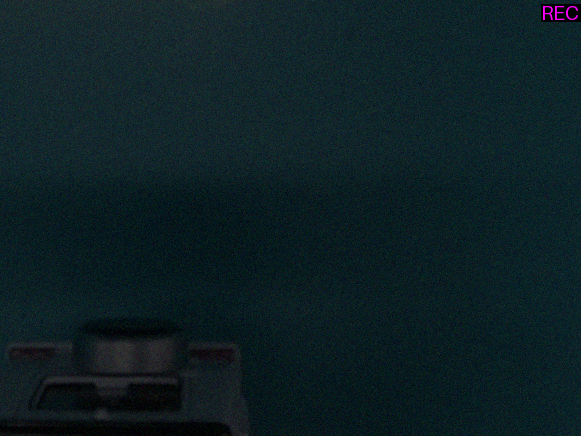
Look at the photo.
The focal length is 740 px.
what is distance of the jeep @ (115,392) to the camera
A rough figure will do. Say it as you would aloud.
five inches

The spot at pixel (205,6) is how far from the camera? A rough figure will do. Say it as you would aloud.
seven inches

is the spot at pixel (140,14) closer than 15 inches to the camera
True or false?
true

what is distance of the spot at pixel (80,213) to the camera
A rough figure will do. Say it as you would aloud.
seven inches

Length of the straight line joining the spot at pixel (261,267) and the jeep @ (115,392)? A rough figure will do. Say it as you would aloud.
three inches

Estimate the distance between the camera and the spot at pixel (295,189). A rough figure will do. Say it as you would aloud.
eight inches

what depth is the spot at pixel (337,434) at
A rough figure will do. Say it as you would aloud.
eight inches

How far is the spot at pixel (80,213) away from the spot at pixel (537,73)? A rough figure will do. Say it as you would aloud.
five inches

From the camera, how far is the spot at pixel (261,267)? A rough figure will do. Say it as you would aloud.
eight inches

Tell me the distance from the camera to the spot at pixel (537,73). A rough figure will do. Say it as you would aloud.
eight inches

